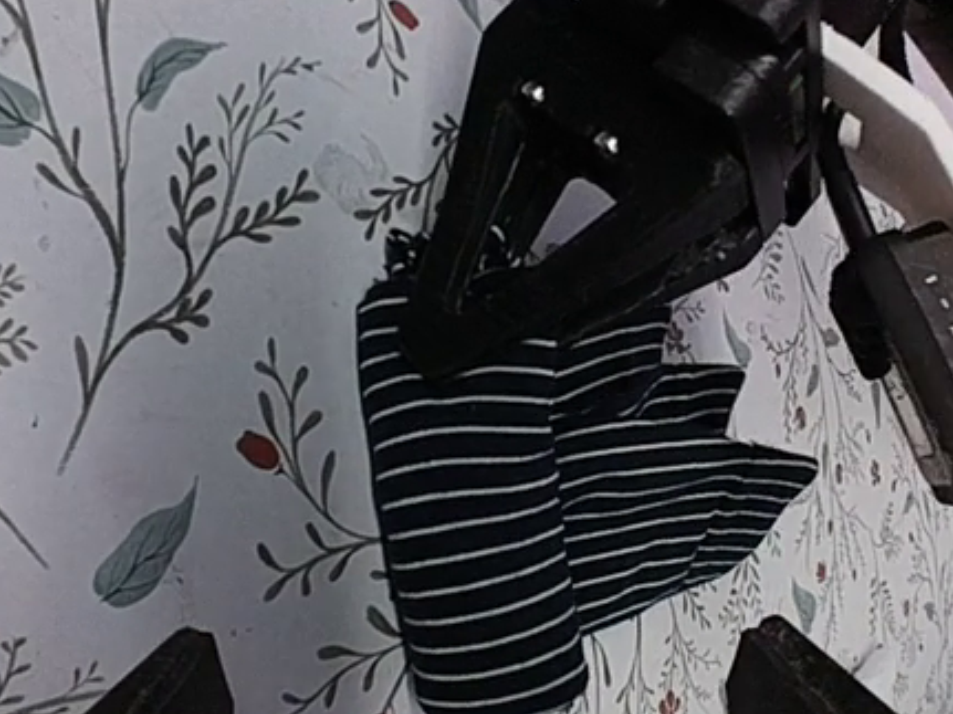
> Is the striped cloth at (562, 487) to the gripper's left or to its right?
right
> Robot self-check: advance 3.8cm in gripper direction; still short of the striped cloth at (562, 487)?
yes
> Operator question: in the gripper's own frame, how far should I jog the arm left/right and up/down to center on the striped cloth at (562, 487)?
right 2.3cm, then down 3.9cm
